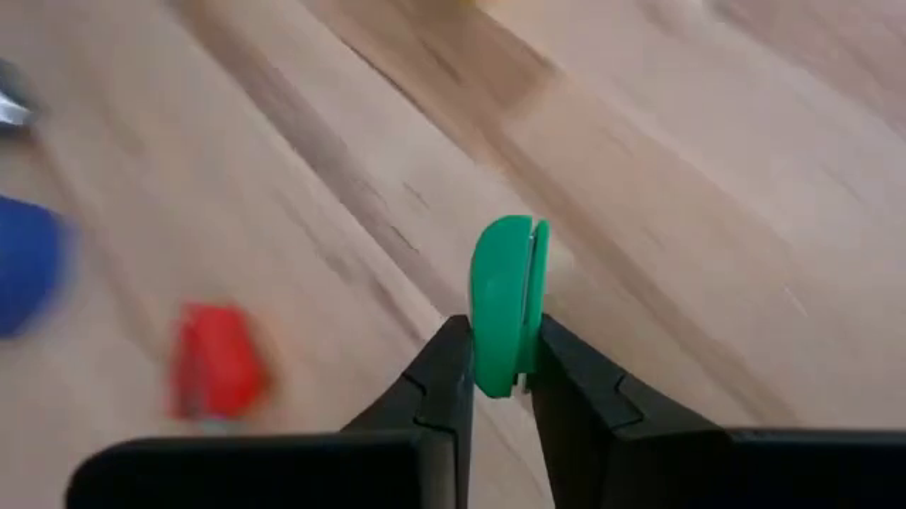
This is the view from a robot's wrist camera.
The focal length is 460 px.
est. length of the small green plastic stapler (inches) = 1.5
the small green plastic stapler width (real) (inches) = 0.6
